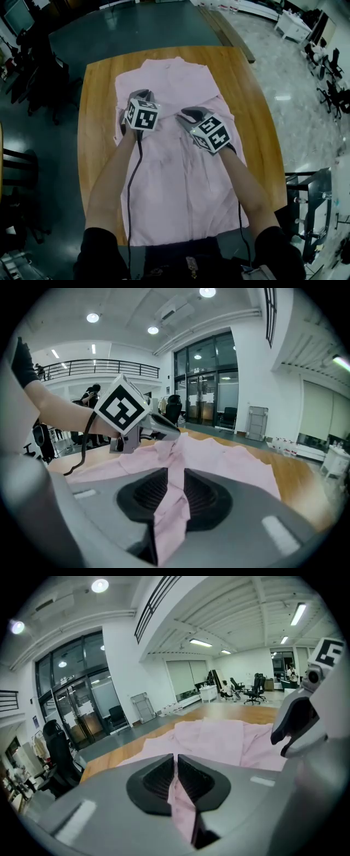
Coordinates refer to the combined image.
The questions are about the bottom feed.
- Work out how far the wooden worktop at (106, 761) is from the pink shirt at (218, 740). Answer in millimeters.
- 499 mm.
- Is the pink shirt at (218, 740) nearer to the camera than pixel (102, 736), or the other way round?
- The pink shirt at (218, 740).
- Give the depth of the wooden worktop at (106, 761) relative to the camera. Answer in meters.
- 0.30 m.
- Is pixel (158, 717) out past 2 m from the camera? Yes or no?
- Yes.
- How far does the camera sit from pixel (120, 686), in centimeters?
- 264 cm.
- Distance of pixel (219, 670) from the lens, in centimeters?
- 520 cm.
